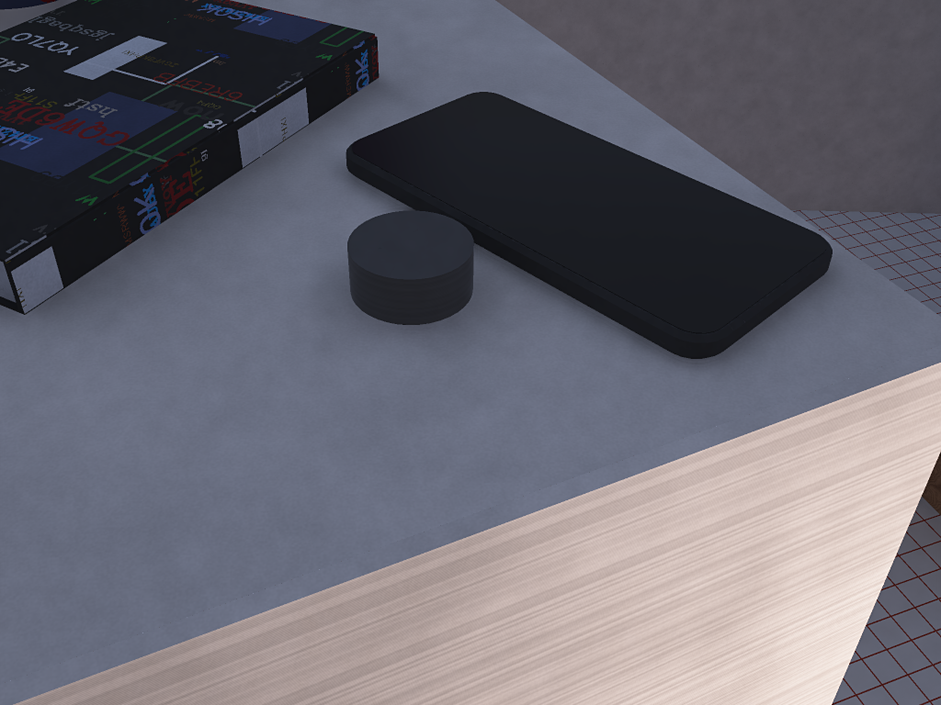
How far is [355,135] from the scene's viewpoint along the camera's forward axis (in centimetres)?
36.1

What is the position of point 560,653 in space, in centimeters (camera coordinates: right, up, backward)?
(2.3, -7.8, -26.3)

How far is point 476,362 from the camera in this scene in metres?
0.263

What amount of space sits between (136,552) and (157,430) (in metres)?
0.037

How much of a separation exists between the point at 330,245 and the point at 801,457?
0.147m

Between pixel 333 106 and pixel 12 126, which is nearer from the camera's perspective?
pixel 12 126

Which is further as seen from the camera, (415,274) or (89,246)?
(89,246)

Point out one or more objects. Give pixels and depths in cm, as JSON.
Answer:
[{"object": "book", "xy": [146, 119], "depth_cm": 32.9}, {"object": "cap", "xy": [411, 267], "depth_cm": 26.9}]

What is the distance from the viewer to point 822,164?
2.929 m

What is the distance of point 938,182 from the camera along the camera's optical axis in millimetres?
2958

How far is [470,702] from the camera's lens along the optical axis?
257 millimetres

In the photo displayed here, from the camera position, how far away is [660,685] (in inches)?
11.89

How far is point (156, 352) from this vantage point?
264 millimetres

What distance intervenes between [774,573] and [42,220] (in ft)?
0.752

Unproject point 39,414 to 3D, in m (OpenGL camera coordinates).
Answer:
(-0.104, -0.015, -0.244)

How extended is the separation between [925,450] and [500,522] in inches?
5.66

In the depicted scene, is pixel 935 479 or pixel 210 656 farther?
pixel 935 479

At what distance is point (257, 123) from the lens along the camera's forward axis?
13.37 inches
